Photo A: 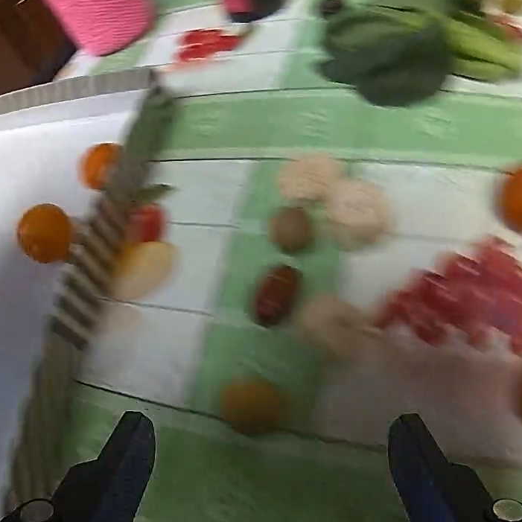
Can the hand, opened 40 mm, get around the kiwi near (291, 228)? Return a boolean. true
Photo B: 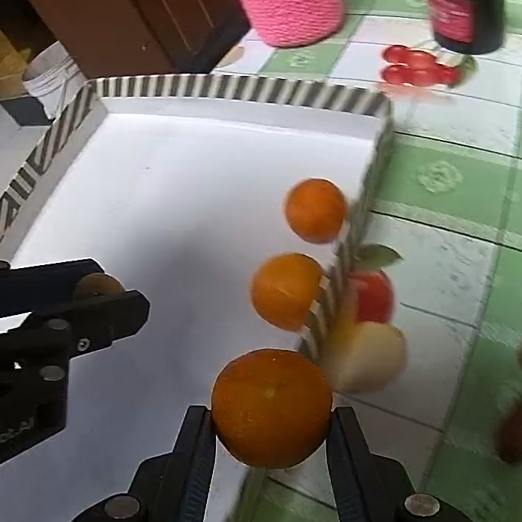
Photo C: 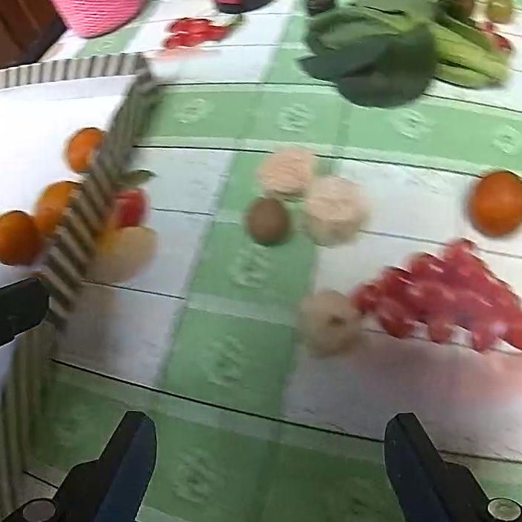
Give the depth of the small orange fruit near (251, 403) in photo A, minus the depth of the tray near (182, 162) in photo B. -105 mm
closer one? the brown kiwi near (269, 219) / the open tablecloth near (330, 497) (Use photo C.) the open tablecloth
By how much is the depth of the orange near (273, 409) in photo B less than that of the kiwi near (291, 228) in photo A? 93 mm
